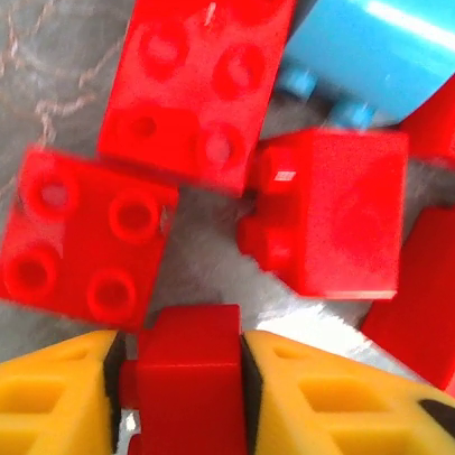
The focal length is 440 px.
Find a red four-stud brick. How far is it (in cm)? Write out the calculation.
Pixel: (85, 238)
Opposite edges: (8, 219), (160, 258)
Size in pixels = √((160 − 8)² + (258 − 219)²) = 157 px
Actual size ≈ 3.0 cm
Depth = focal length × actual size / size in pixels = 440 × 3.0 / 157 = 8.4 cm
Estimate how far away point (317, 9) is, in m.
0.086
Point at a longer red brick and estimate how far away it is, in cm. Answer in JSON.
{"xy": [202, 42], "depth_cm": 8.7}
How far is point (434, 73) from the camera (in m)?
0.088
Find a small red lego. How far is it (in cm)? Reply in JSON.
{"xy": [185, 362], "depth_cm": 7.5}
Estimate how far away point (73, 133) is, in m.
0.105
